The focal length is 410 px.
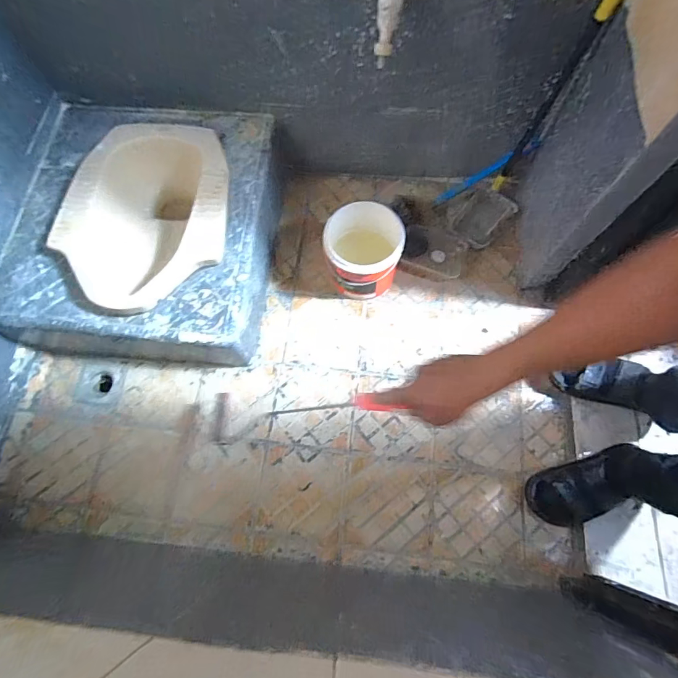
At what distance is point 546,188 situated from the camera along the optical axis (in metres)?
0.984

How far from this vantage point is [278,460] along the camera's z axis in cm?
94.6

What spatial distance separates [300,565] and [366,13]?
111.9cm

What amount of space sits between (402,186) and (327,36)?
436 mm

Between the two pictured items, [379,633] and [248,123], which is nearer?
[379,633]

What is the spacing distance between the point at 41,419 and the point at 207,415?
405mm

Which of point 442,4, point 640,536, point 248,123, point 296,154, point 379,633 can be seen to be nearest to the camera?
point 379,633

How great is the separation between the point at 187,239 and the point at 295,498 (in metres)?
0.622

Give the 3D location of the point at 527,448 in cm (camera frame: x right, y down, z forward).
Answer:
(42.9, 25.1, 94.5)

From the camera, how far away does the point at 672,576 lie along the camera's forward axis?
82.5 centimetres

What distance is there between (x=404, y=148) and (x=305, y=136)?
26.4cm

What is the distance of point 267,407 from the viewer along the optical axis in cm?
99.2

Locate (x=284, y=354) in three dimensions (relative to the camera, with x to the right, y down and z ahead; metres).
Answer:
(-0.143, 0.039, 1.043)

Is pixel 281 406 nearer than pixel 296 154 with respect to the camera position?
Yes

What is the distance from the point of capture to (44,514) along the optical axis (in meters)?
0.904

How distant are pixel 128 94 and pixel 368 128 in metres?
0.610

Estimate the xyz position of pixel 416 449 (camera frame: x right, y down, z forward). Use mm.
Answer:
(179, 258, 956)

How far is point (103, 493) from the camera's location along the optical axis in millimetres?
924

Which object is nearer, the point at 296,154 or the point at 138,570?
the point at 138,570

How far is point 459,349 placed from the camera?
40.47 inches

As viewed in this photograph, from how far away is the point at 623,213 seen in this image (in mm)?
726

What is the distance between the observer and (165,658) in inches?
14.91

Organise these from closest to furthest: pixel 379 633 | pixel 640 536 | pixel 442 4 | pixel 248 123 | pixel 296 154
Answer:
1. pixel 379 633
2. pixel 442 4
3. pixel 640 536
4. pixel 248 123
5. pixel 296 154
